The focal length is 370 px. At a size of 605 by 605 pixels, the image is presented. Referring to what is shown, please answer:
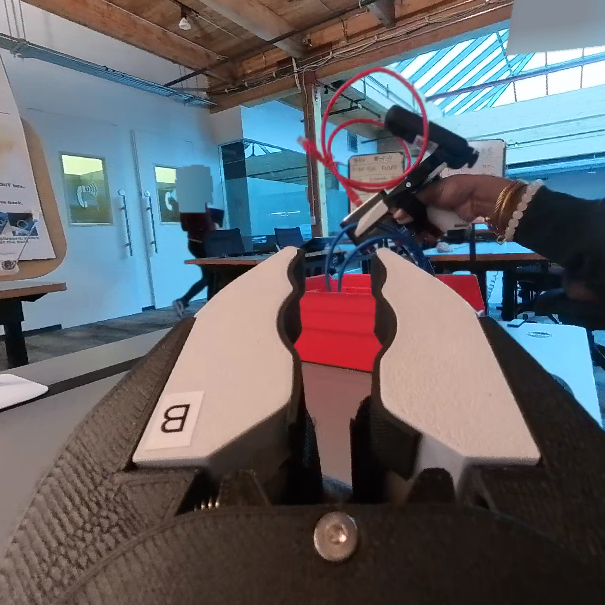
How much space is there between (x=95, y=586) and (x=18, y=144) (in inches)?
25.47

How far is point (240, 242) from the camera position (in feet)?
11.695

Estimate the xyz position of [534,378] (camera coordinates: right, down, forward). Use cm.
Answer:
(4.8, 1.5, 7.3)

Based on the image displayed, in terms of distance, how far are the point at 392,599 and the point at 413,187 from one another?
444 millimetres

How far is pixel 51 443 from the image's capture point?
14.76 inches

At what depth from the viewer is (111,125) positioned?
4.764 m

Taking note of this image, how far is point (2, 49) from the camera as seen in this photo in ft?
12.816

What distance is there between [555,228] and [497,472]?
0.450 meters

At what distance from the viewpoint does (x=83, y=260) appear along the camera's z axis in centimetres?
467.9

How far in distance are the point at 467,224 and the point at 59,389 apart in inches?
22.24

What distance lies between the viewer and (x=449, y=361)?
0.258 ft

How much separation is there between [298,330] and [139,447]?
5.1 cm

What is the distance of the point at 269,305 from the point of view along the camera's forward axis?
10.0 cm

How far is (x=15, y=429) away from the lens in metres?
0.413

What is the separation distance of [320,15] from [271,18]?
0.594 m

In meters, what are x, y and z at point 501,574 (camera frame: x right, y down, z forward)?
(0.025, 0.033, 0.046)

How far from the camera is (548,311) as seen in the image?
1896mm

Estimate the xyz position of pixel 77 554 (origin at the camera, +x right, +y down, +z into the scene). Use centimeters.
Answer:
(-3.0, 3.4, 5.7)
